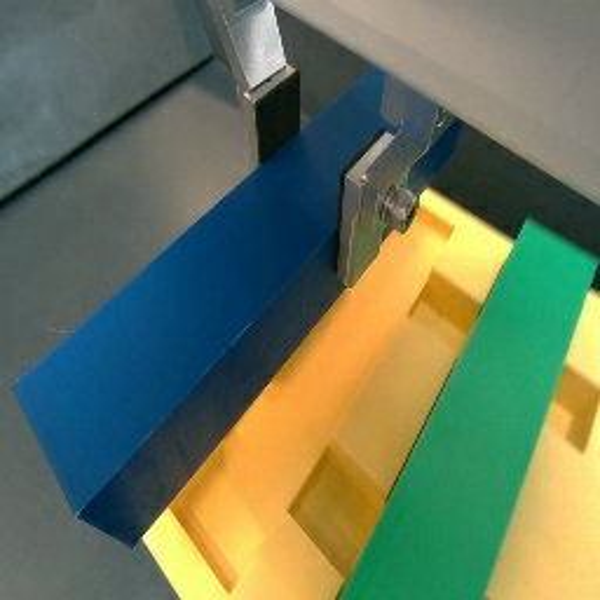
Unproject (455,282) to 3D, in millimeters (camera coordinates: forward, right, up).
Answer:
(216, 96, 8)

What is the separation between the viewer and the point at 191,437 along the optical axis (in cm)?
10.6

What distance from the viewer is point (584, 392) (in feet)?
0.62

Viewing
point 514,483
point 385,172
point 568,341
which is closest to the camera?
point 385,172

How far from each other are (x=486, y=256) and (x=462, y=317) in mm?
32

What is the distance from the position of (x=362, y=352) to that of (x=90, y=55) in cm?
36.3

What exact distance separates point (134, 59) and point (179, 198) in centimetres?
15.6

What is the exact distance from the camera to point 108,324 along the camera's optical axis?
0.349 feet

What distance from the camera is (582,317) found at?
0.20 meters

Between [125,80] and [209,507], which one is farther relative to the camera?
[125,80]

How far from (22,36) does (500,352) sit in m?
0.44

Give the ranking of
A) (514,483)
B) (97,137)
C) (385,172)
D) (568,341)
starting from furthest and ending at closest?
(97,137) > (568,341) > (514,483) > (385,172)

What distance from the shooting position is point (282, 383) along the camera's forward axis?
198mm

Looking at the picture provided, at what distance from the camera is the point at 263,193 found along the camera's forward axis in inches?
5.19

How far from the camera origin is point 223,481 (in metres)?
0.17

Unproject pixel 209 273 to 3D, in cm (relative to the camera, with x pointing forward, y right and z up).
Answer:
(11.5, -2.6, 0.6)

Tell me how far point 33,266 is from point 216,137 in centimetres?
18.6

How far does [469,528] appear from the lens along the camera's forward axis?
13.0 cm

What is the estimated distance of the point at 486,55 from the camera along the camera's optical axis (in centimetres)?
5.3

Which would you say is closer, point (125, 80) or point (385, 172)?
point (385, 172)

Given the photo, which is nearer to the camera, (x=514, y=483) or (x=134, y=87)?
(x=514, y=483)

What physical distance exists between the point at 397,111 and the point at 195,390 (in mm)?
88

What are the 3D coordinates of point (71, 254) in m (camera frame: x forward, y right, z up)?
(0.302, -0.185, 0.028)
